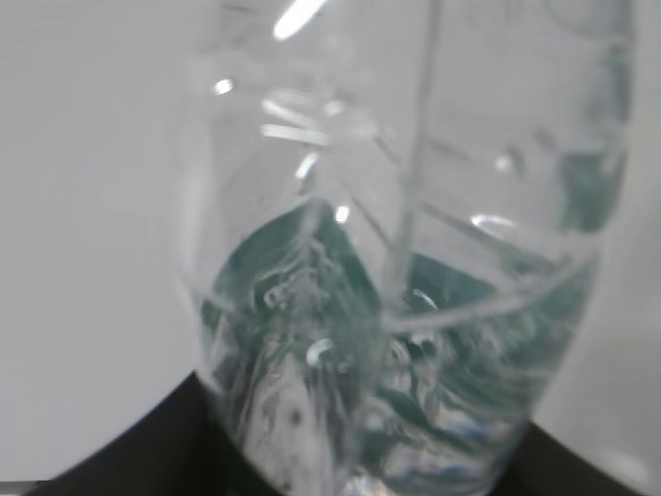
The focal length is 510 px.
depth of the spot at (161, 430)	8 cm
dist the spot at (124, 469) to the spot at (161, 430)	1 cm
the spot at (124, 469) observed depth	7 cm
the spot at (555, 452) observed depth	8 cm
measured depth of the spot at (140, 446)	8 cm
